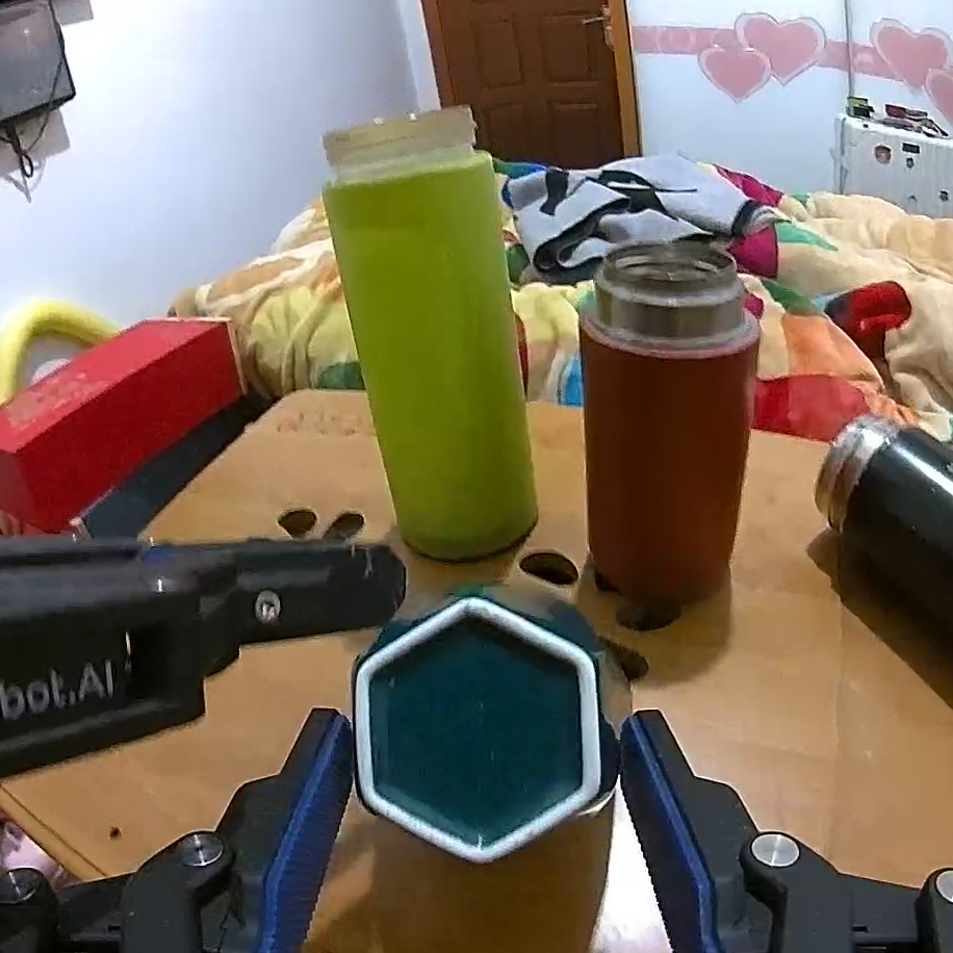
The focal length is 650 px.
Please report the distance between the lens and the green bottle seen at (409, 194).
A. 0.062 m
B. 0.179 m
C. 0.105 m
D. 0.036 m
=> B
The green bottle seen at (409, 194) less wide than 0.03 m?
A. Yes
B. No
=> B
